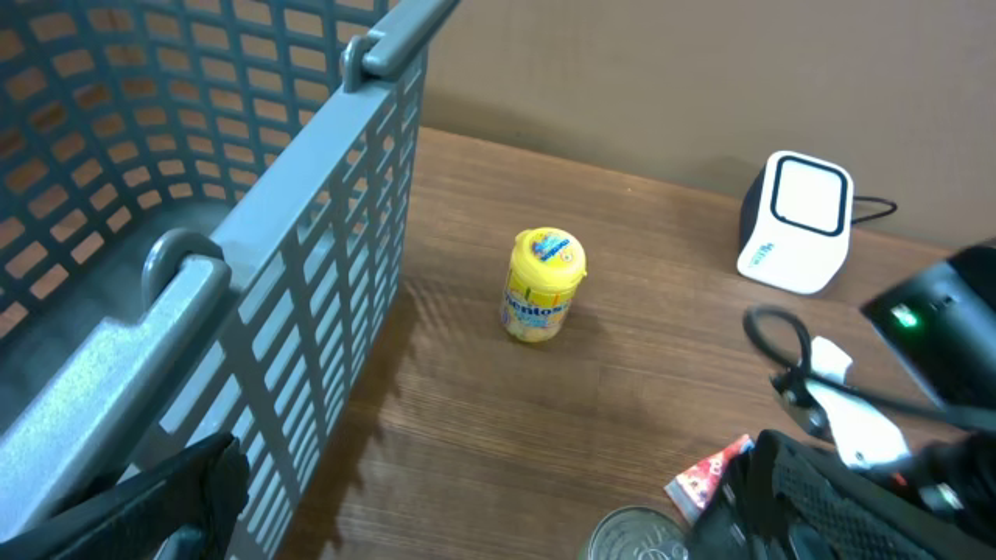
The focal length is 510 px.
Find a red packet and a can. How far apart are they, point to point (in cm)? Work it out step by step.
Red packet: pixel (693, 484), depth ≈ 36.6 cm
Can: pixel (548, 263), depth ≈ 37.2 cm
Gap in the image plane ≈ 19.3 cm
Depth gap = 37.2 - 36.6 = 0.6 cm
Distance = √(gap in the image plane² + depth gap²) = √(19.3² + 0.6²) = 19.3 cm
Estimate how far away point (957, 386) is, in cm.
21.0
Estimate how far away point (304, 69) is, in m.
0.33
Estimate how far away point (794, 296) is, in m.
0.51
